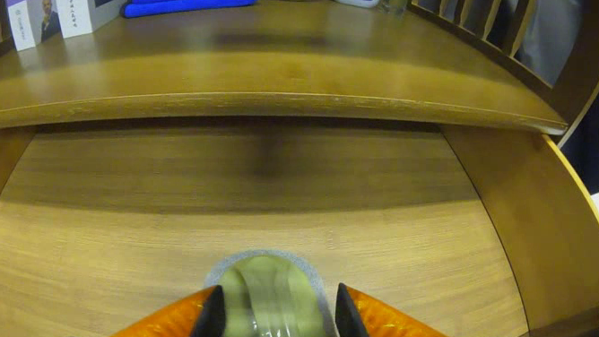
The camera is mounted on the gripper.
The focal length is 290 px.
Which one is more distant from the lens: the tape roll located at (273, 329) or the drawer located at (85, 263)?
drawer
Q: distance between the tape roll located at (273, 329) and the drawer located at (85, 263)? (Unit: cm) Digits only.
14.3
How far does the spot at pixel (281, 10) lie from the point of view of this shot? (Unit: cm) Digits only.
24.4
How long would a straight line from the spot at pixel (143, 238) to the spot at pixel (172, 324) be? (Unit: cm) Digits only.
10.3
Could you figure out which of the spot at pixel (414, 27) and the spot at pixel (172, 324) is farther away?
spot at pixel (414, 27)
